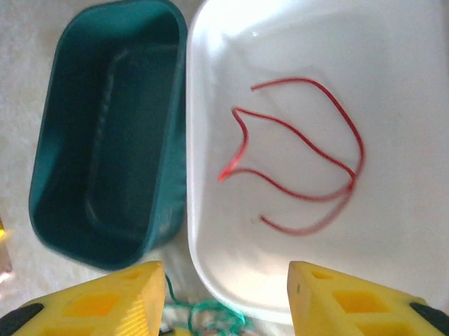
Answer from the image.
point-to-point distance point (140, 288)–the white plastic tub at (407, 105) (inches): 8.6
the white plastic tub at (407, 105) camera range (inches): 7.9
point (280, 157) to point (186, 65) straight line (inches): 4.3
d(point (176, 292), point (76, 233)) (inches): 4.9
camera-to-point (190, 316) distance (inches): 10.4
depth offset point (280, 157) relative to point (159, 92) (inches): -2.3
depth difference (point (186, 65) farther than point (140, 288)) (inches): 5.7
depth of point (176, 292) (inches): 10.9
